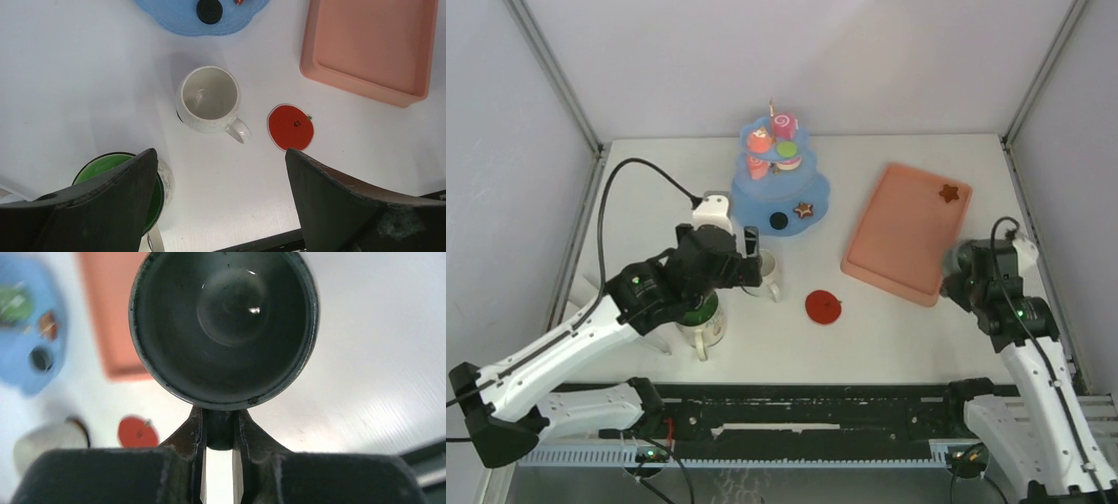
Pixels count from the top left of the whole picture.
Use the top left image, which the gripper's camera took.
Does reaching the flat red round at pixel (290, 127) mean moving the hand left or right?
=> Right, that's it.
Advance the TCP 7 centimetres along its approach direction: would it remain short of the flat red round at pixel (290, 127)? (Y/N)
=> Y.
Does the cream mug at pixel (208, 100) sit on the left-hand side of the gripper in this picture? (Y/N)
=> Y.
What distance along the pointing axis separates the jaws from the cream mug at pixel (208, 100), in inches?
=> Around 7.7 inches to go.
